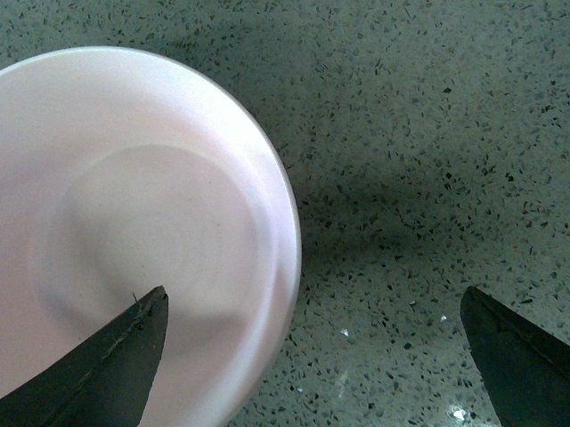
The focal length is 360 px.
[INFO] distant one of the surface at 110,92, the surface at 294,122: The surface at 294,122
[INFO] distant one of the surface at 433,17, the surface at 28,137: The surface at 433,17
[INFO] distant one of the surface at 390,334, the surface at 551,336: The surface at 390,334
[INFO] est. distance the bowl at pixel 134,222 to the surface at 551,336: 13.4 cm
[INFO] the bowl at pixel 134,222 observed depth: 13.7 cm
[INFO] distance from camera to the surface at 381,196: 13.6 cm
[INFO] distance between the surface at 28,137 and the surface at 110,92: 3.5 cm
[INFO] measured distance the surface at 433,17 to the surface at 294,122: 7.3 cm
